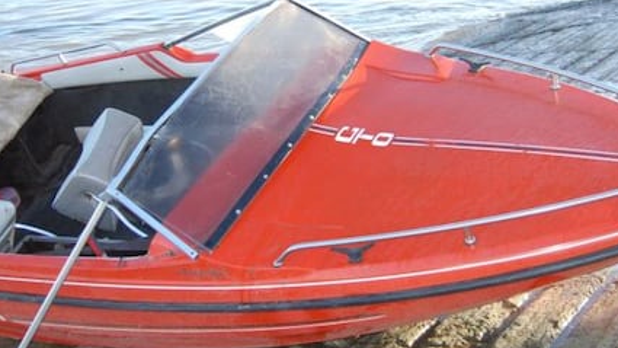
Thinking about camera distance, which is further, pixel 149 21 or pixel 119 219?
pixel 149 21

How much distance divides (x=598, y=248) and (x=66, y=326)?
7.35 feet

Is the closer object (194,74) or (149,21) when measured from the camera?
(194,74)

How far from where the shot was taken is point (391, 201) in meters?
4.04

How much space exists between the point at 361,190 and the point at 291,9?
109 cm

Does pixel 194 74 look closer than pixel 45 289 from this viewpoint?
No

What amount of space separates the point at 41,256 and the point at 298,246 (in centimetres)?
121

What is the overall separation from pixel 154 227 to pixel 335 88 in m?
1.03

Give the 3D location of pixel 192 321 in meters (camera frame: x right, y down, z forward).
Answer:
(-0.46, 0.59, 4.08)

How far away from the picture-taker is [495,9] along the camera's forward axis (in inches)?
508

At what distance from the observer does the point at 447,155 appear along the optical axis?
13.6ft

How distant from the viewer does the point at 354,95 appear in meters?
4.50

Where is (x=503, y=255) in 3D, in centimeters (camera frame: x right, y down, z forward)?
(71, 30, 378)

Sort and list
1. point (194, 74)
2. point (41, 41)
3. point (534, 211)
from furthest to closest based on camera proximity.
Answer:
1. point (41, 41)
2. point (194, 74)
3. point (534, 211)

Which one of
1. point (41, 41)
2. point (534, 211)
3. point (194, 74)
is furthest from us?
point (41, 41)

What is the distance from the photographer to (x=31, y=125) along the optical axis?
224 inches

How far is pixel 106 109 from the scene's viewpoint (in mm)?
5185

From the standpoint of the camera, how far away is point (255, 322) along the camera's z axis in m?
4.01

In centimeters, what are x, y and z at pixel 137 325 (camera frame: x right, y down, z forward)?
(-71, 63, 421)

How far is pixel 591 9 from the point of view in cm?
1099

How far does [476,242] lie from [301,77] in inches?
45.5

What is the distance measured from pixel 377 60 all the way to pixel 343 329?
1.31 meters

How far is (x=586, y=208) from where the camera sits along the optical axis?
12.7 ft
